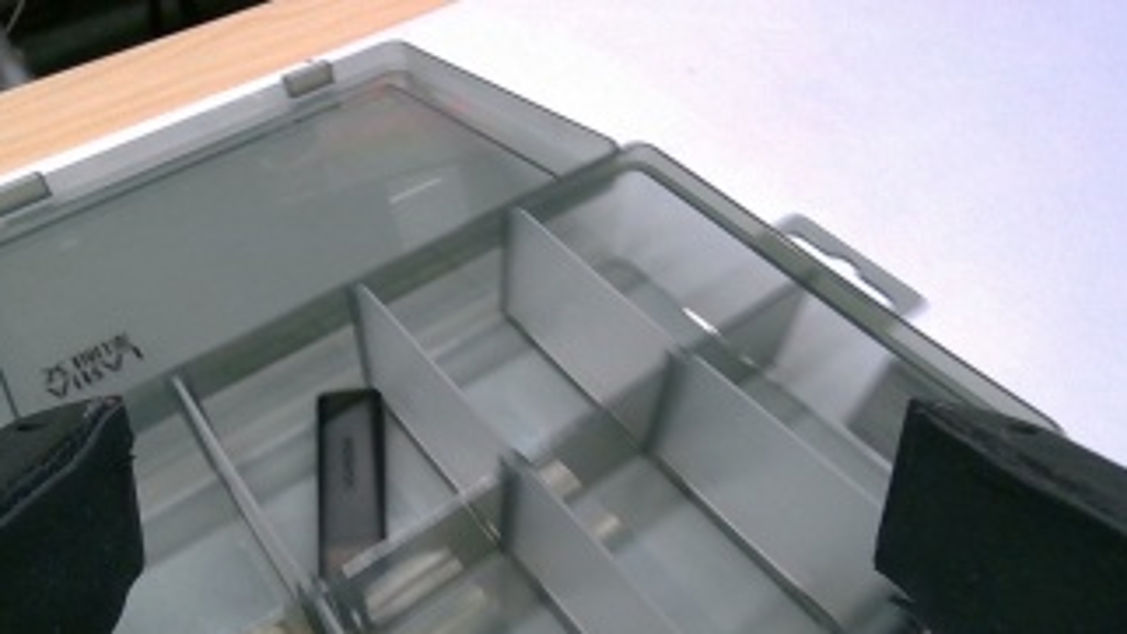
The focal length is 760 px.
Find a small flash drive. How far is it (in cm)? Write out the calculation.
Position in the image: (351, 481)
Opposite edges: (320, 483), (383, 481)
Span in the image = sqrt((383 - 320)^2 + (483 - 481)^2) = 63 px
True span ≈ 1.6 cm
Distance = focal length * true span / span in the image = 760 * 1.6 / 63 = 19.3 cm
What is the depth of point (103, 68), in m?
0.347
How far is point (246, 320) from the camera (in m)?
0.229
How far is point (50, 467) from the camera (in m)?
0.076
